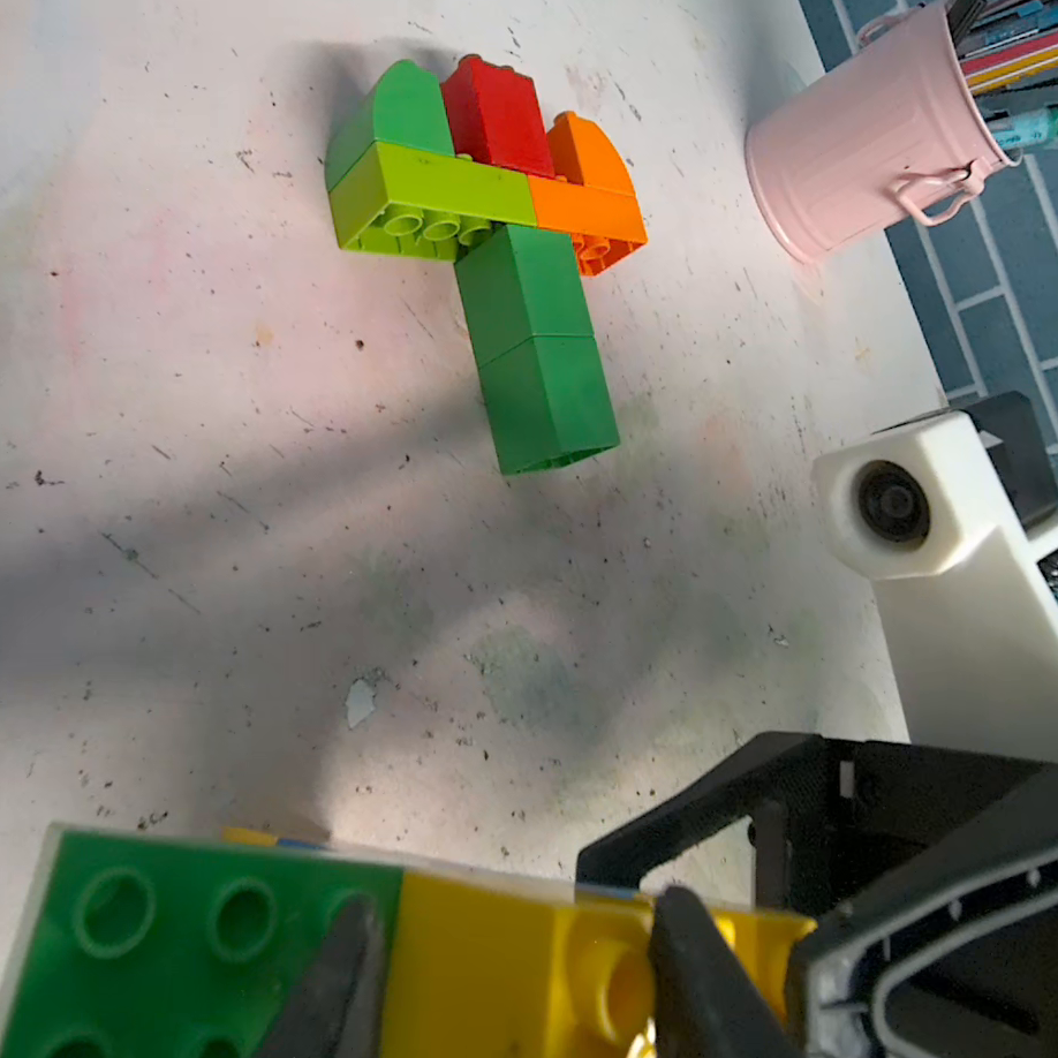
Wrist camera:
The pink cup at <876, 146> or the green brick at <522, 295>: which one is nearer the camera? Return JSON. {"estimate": "green brick"}
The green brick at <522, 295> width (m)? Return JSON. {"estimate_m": 0.044}
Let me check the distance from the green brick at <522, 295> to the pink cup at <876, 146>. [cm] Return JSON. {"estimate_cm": 26.7}
